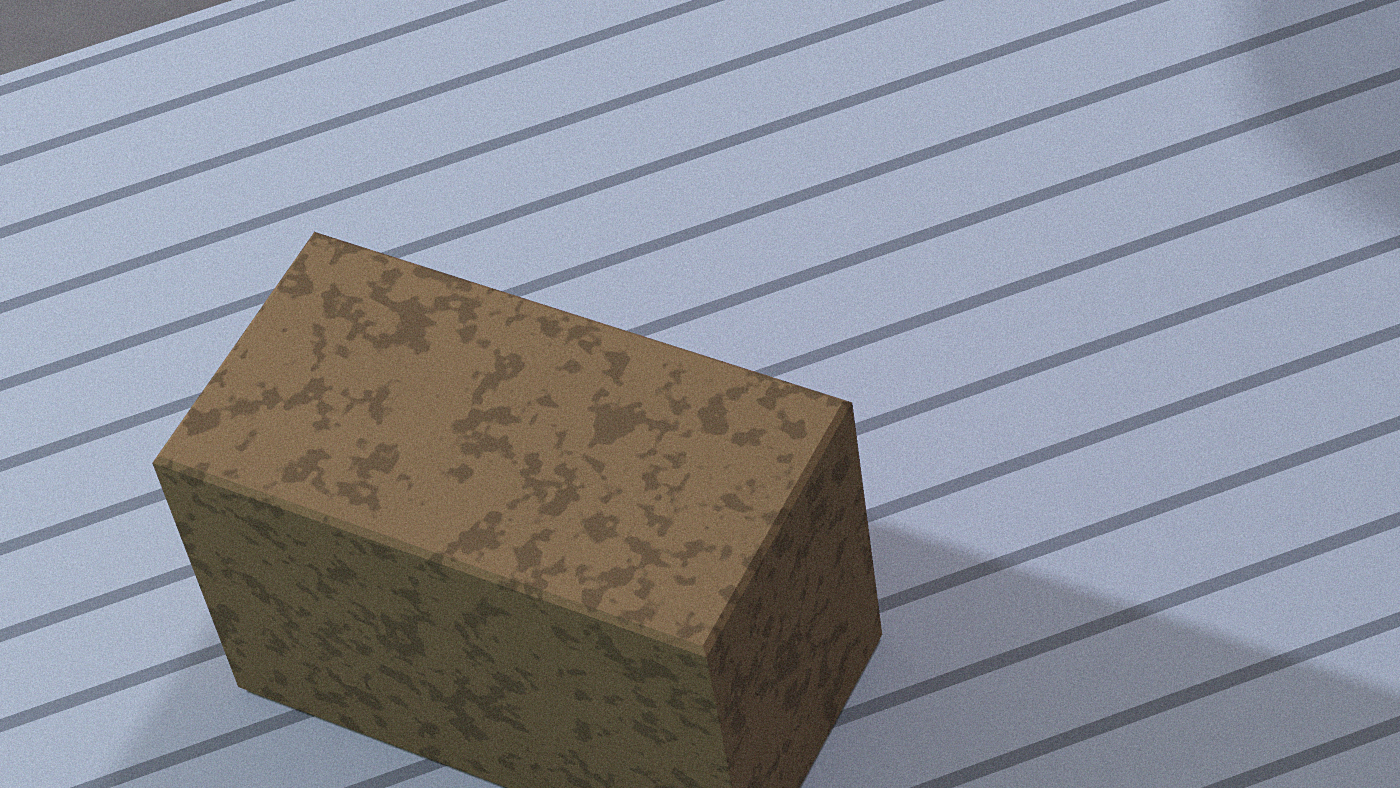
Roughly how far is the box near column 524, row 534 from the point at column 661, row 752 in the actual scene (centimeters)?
3.3

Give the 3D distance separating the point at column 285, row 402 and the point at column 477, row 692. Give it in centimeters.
4.3

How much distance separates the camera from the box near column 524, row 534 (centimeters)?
42.6

